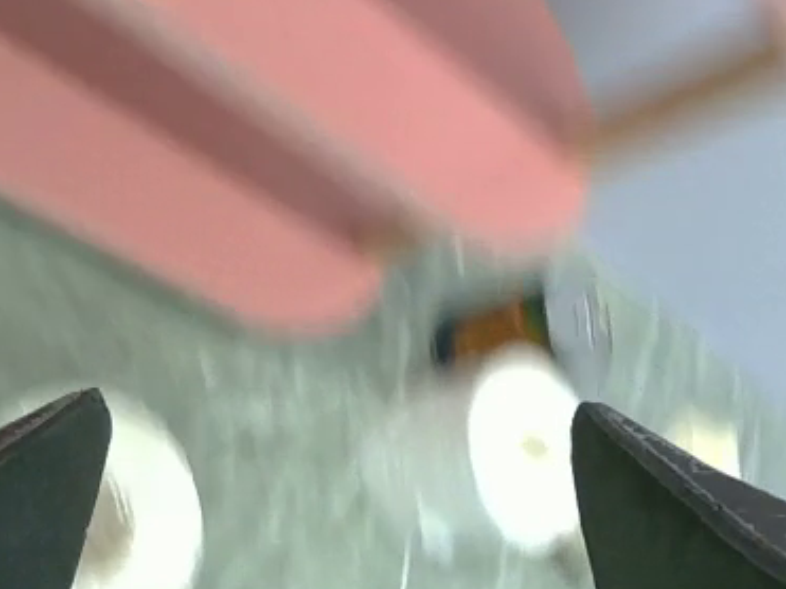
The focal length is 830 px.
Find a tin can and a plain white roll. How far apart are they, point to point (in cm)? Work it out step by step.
Tin can: pixel (556, 312), depth ≈ 54.4 cm
Plain white roll: pixel (147, 534), depth ≈ 33.5 cm
Offset in the image plane ≈ 23.1 cm
Depth offset = 54.4 − 33.5 = 20.9 cm
Total distance = √(offset in the image plane² + depth offset²) = √(23.1² + 20.9²) = 31.2 cm
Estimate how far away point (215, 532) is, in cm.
46.7
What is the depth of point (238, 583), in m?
0.470
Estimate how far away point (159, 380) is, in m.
0.468
